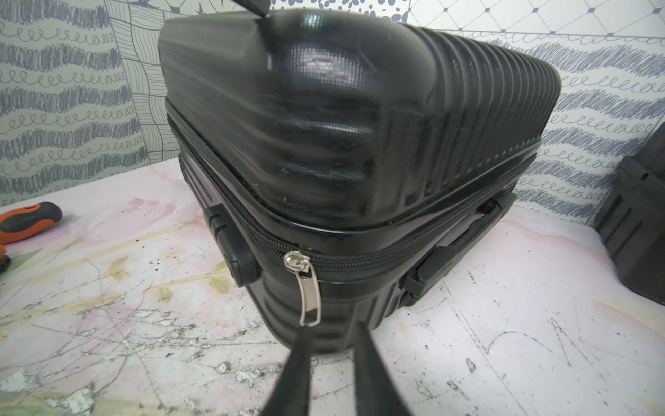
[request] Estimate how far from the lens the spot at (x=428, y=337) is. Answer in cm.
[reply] around 21.7 cm
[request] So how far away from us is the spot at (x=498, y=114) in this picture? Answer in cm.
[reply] around 15.8 cm
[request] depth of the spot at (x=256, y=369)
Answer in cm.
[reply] around 18.4 cm
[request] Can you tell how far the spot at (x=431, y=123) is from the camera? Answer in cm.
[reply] around 10.6 cm
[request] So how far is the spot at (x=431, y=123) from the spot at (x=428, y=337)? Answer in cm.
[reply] around 19.3 cm
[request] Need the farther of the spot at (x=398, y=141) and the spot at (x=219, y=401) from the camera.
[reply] the spot at (x=219, y=401)
